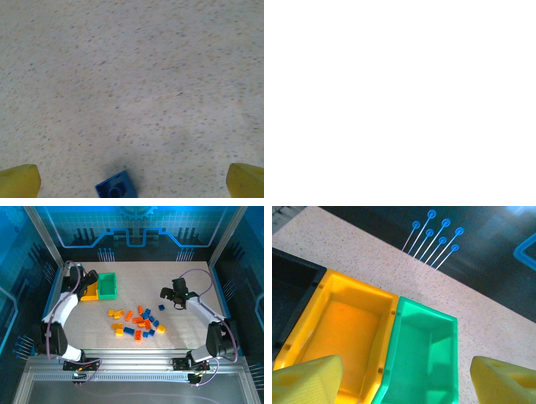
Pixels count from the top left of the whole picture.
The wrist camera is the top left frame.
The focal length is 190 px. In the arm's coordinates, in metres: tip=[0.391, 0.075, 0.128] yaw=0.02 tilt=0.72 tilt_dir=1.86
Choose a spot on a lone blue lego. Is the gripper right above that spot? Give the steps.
Lone blue lego: pixel (115, 193)
Going straight down, the gripper lands at: (157, 159)
Error right in the picture ≈ -0.042 m
Error up in the picture ≈ -0.033 m
Picture right, in the arm's axes = (cos(yaw), sin(yaw)) = (cos(0.02), sin(0.02)) = (1.000, 0.020)
Picture up, in the arm's axes = (-sin(yaw), cos(yaw)) = (-0.020, 1.000)
Move = error right × picture right + error up × picture up = -0.042 × (1.000, 0.020) + (-0.033) × (-0.020, 1.000) = (-0.041, -0.034) m
New position = tip + move = (0.391, 0.075) + (-0.041, -0.034) = (0.350, 0.041) m
Distance to move = √((-0.041)² + (-0.034)²) = 0.053 m
Lined up (within 0.02 m)? 0.053 ≥ 0.02, so no
